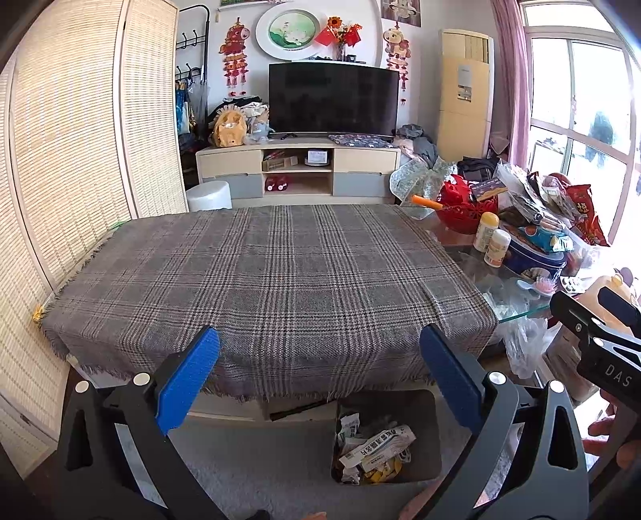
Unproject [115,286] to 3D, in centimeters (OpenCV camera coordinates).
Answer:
(-45.1, 6.2, 40.2)

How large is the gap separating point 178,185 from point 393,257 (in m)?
1.215

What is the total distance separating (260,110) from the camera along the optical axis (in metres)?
1.644

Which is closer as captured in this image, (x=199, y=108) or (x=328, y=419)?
(x=328, y=419)

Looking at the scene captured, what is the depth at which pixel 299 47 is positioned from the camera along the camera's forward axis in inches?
60.12

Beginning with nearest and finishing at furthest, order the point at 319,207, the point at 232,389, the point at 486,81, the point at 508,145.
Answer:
the point at 232,389 < the point at 319,207 < the point at 486,81 < the point at 508,145

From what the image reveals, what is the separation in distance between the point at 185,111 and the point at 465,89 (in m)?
2.347

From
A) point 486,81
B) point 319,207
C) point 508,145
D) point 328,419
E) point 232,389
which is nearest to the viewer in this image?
point 232,389

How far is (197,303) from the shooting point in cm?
38.7

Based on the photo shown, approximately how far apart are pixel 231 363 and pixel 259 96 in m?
2.009

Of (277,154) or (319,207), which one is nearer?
(319,207)

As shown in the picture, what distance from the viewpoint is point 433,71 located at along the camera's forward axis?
1640 mm

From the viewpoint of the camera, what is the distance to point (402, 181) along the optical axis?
1720mm

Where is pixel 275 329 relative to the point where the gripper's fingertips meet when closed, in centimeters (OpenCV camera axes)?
(-6.7, 7.1, 22.0)

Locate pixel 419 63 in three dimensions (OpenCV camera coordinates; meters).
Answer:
(0.923, -1.822, 1.624)

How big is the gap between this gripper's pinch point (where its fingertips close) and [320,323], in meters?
0.243

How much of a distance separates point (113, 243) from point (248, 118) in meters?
1.482

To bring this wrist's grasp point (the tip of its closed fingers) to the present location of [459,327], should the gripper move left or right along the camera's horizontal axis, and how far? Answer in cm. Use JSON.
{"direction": "right", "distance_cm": 22.8}

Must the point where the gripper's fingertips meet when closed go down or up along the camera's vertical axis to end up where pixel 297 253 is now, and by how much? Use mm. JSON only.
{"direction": "up", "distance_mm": 46}

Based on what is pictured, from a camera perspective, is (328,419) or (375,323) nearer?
(375,323)

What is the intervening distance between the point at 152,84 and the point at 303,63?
1.287 m

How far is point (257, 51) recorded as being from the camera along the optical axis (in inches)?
59.55

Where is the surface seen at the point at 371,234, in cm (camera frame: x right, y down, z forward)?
(12.6, -5.9, 60.9)

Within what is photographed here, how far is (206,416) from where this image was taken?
506mm

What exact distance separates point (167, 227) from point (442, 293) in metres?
0.739

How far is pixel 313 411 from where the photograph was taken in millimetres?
538

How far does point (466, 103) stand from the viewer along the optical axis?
1.448 metres
